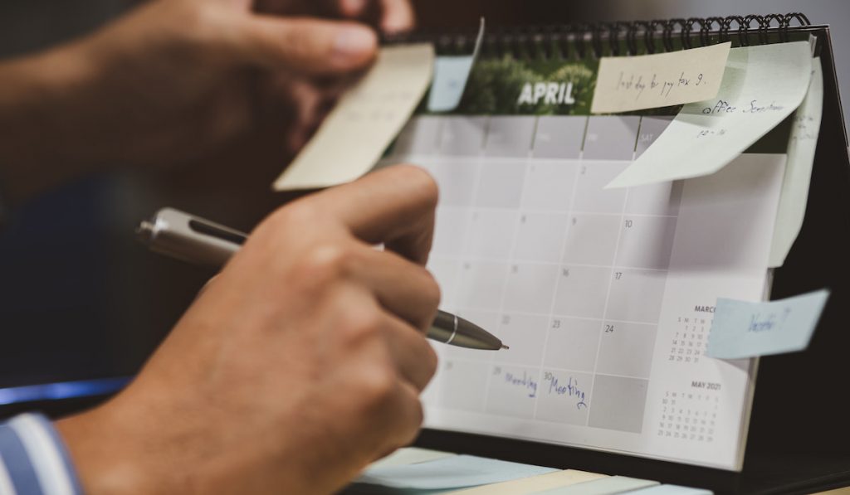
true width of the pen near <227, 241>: 0.4 inches
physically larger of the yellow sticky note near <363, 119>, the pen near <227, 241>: the pen
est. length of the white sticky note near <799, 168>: 2.7 inches
